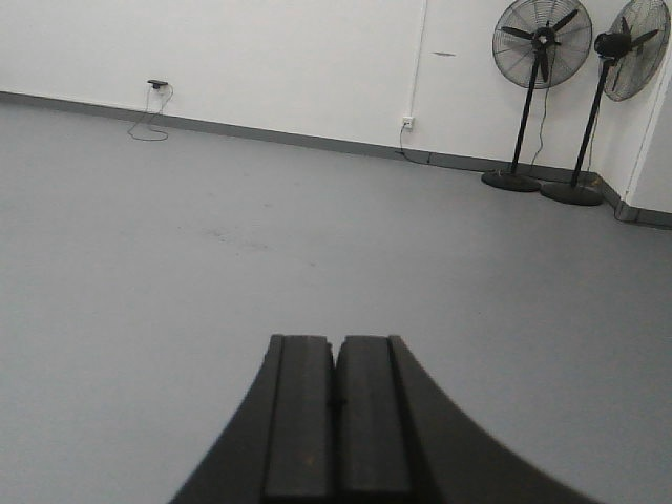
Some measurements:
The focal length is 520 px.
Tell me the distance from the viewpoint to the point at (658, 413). 1.49 meters
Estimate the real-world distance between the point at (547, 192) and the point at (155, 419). 2.85 meters
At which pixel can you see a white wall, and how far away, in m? (261, 51), 3.77 meters
